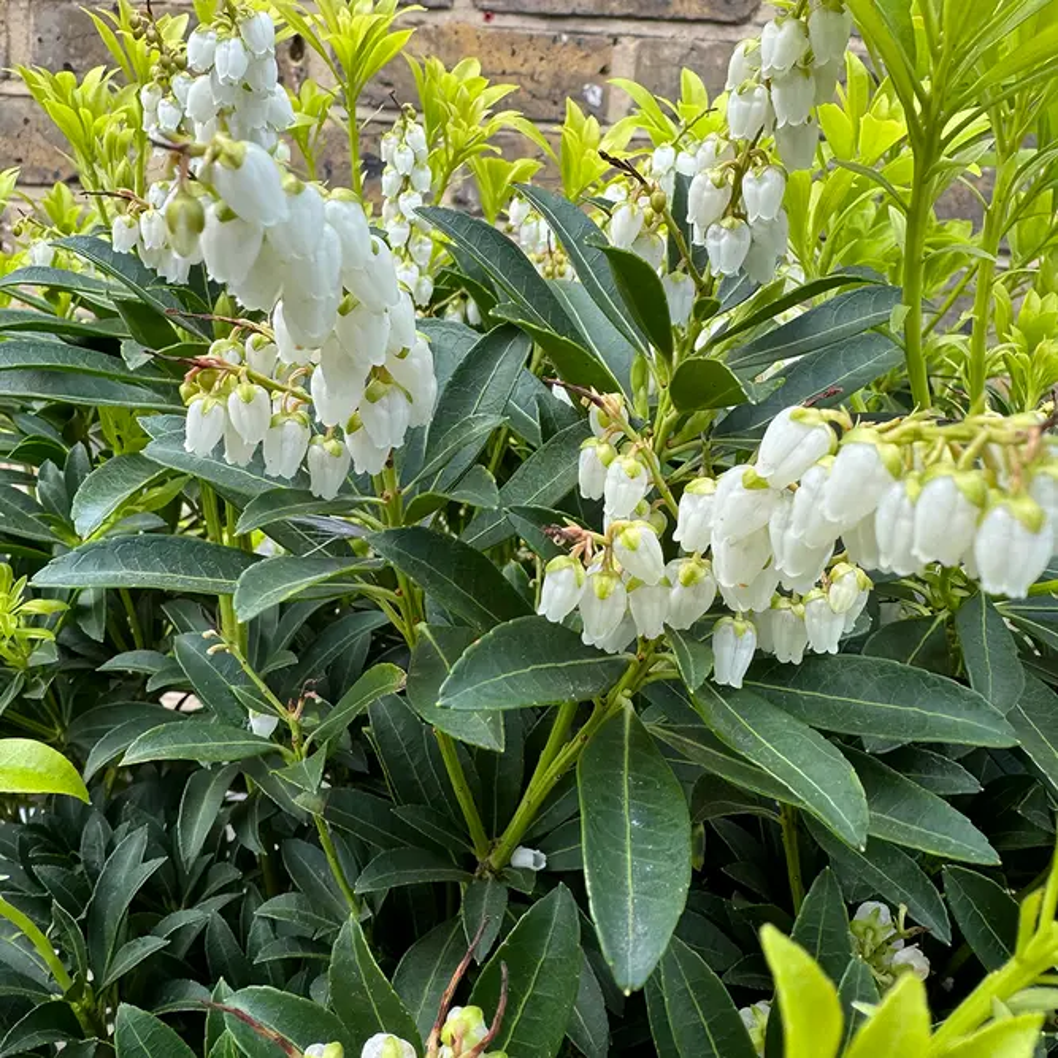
Question: Estimate the green stem at (917, 281)'s real width, not how big it looks in the image. Measure in millimetres.
Answer: 6

Question: Give an estimate of the distance between the brown brick at (511, 64) and the young leaf at (632, 847). Measure in millimetres.
Answer: 898

Question: The young leaf at (632, 847), the brown brick at (511, 64): bigger?
Answer: brown brick

